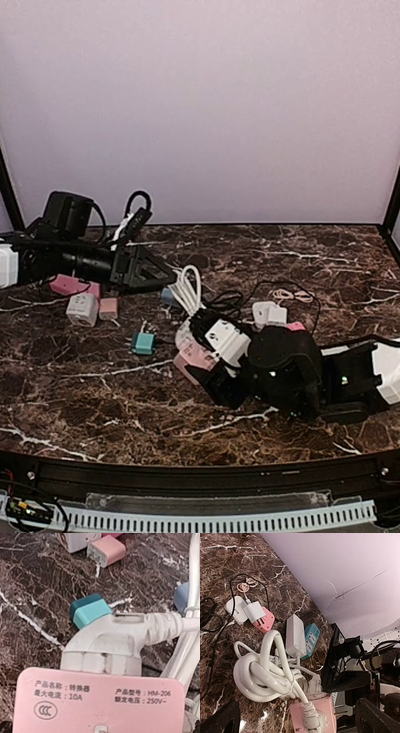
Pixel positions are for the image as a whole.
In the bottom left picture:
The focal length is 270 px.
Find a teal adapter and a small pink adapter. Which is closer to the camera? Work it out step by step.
Teal adapter: at (90, 608), depth ≈ 31.2 cm
Small pink adapter: at (106, 551), depth ≈ 39.0 cm
Depths: 31.2 < 39.0
Closer to the camera: teal adapter
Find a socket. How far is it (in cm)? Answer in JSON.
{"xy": [95, 714], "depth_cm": 8.2}
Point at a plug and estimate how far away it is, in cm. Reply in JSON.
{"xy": [111, 639], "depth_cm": 10.0}
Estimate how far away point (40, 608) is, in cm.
33.0
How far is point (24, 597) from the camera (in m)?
0.34
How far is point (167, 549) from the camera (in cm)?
47.5
